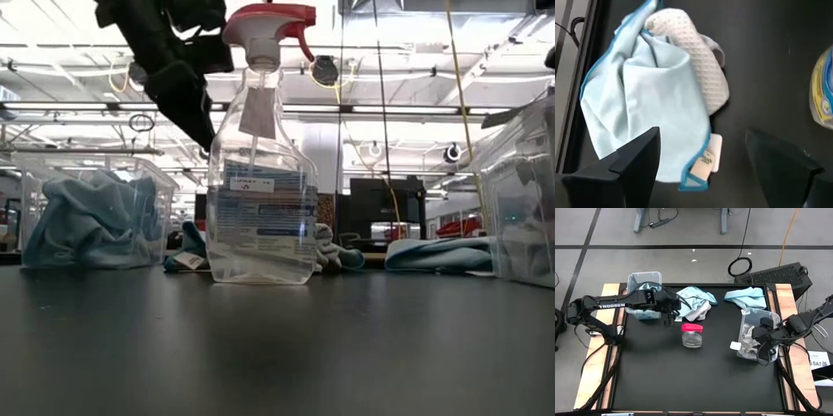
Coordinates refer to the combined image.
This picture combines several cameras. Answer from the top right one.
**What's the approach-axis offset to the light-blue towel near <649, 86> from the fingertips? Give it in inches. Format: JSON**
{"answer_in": 4.2}

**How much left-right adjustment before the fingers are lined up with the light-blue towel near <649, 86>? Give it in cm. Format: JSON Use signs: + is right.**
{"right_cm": -5.4}

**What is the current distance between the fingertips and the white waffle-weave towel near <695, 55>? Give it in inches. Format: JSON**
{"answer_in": 5.5}

